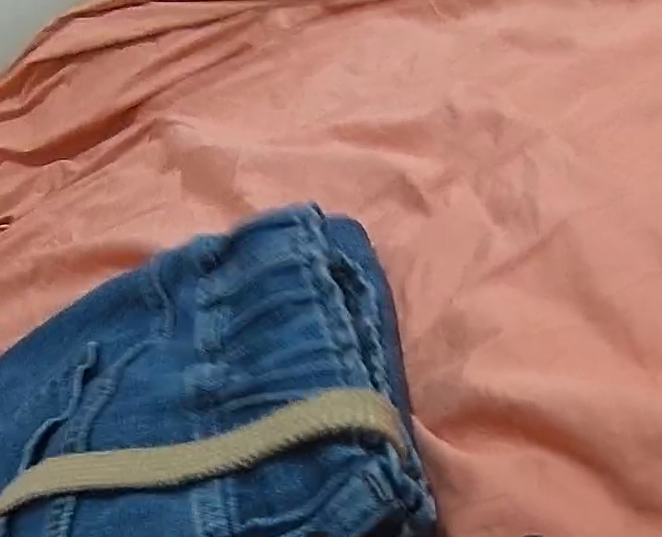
Judging by eye, the surface at [346, 182] is 39.4 centimetres from the camera.
From the lens, the surface at [495, 535] is about 17.1 centimetres away.
Comparing the surface at [406, 262] and the surface at [658, 510], the smaller distance from the camera belongs to the surface at [658, 510].
The camera sees the surface at [266, 54] at a depth of 74.9 centimetres.
From where the picture was taken, the surface at [629, 21] is about 38.8 centimetres away.
